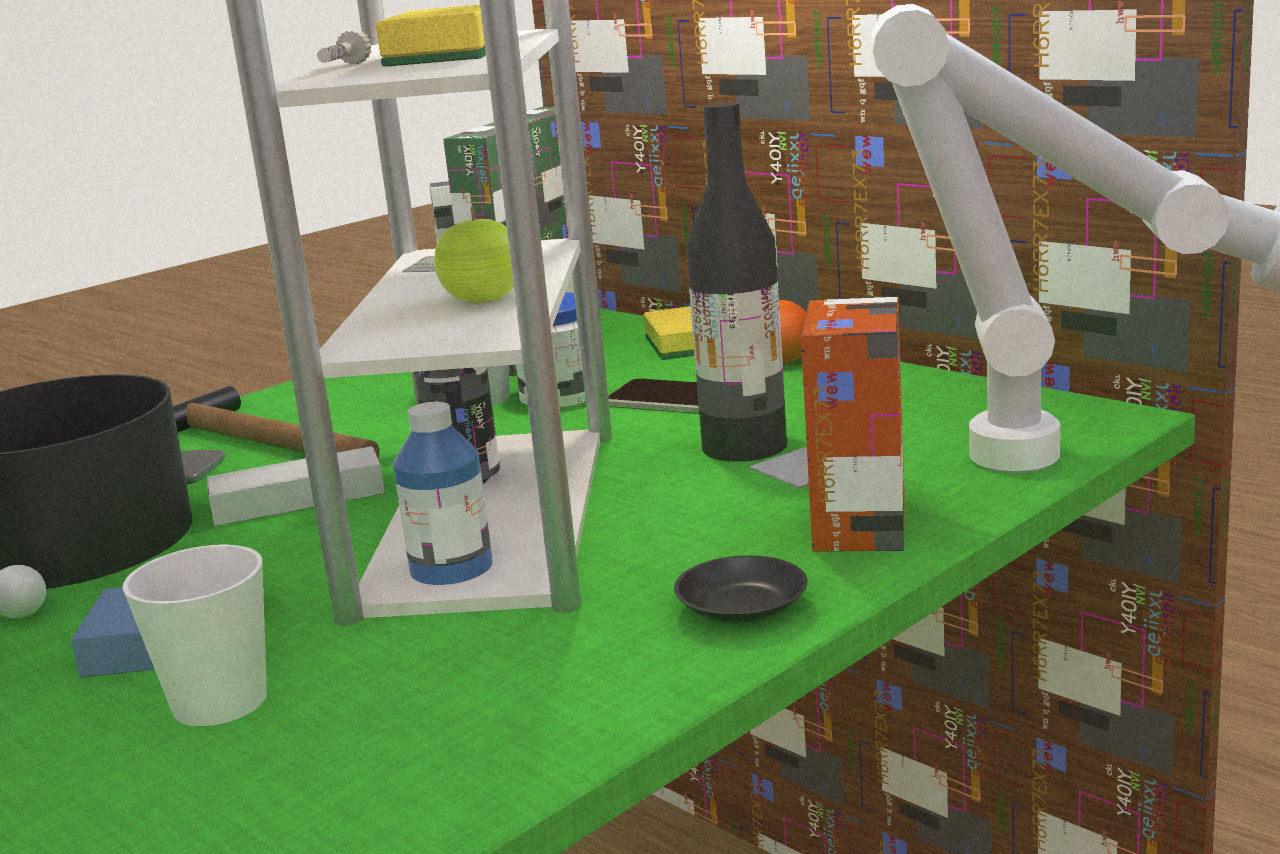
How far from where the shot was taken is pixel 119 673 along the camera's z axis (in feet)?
3.29

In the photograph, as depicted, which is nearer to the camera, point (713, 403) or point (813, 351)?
point (813, 351)

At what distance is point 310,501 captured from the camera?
1.26 metres

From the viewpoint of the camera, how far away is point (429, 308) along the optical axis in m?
1.11

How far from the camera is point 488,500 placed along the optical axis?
121.7 centimetres

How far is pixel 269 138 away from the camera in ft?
3.05

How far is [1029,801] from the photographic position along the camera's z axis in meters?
1.61

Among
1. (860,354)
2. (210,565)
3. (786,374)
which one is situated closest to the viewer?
(210,565)

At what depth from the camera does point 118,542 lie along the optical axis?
3.819 ft

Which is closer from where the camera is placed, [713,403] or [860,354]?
[860,354]

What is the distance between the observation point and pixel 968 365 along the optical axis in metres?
1.49

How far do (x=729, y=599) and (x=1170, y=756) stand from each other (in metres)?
0.67

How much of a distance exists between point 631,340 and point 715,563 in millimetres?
653

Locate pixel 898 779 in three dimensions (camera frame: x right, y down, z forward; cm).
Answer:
(30.6, 41.7, 174.0)

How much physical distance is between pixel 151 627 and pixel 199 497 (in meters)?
0.43

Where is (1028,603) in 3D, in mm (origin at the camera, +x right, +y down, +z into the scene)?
(403, 183, 1527)

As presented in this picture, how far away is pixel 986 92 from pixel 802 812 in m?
1.07
